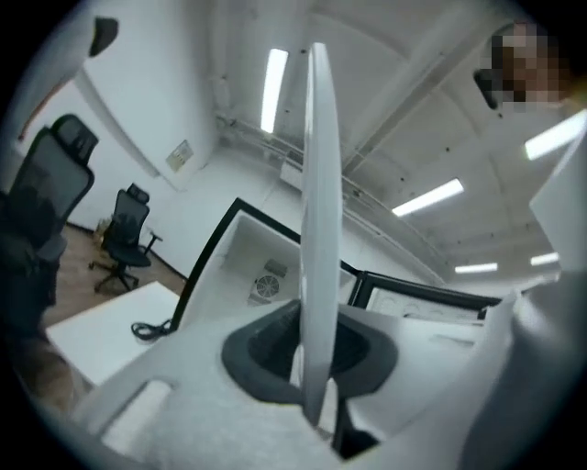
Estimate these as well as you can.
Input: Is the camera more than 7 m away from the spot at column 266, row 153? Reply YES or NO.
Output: NO
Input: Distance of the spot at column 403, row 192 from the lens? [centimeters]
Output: It's 245.0 cm away.
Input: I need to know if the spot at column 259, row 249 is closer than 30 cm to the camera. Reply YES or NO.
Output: NO
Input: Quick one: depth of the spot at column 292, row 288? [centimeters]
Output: It's about 52.7 cm away.
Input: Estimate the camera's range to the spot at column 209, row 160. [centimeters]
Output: 282.8 cm from the camera.
